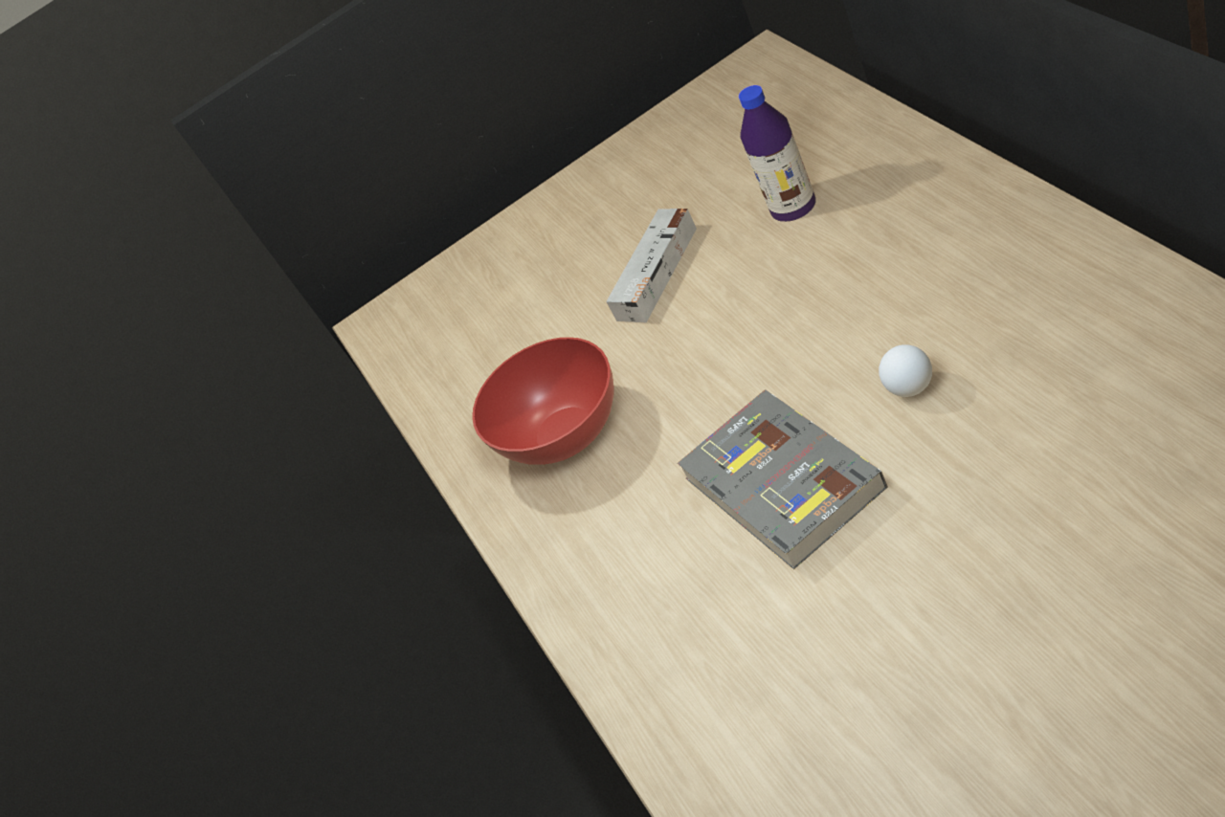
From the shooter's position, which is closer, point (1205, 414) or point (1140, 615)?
point (1140, 615)

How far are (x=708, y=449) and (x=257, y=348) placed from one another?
190.0cm

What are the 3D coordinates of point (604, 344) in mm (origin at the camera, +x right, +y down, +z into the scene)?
(-10, -82, 1723)

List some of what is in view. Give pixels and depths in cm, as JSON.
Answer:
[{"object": "bowl", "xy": [545, 401], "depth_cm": 167.6}, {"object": "book", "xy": [782, 477], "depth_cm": 142.4}]

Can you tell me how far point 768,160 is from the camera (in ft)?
5.495

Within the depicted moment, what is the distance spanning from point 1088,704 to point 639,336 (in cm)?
75.0

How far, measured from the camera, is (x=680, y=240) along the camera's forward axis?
177.5 centimetres

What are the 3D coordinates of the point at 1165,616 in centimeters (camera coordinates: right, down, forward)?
(48.9, 18.4, 118.7)

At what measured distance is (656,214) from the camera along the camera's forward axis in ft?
5.906

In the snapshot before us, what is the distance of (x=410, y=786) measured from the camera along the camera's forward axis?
2.136 meters

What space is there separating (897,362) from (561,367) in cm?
43.6

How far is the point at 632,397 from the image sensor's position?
5.374 feet

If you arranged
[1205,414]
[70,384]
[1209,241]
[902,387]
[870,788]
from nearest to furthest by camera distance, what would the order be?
1. [870,788]
2. [1205,414]
3. [902,387]
4. [1209,241]
5. [70,384]

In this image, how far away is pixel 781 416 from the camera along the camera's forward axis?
1.483m

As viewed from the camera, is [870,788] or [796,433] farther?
[796,433]

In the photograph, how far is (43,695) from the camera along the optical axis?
2618 mm

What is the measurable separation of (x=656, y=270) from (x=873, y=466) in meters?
0.468

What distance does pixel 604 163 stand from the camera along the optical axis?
1.998 meters
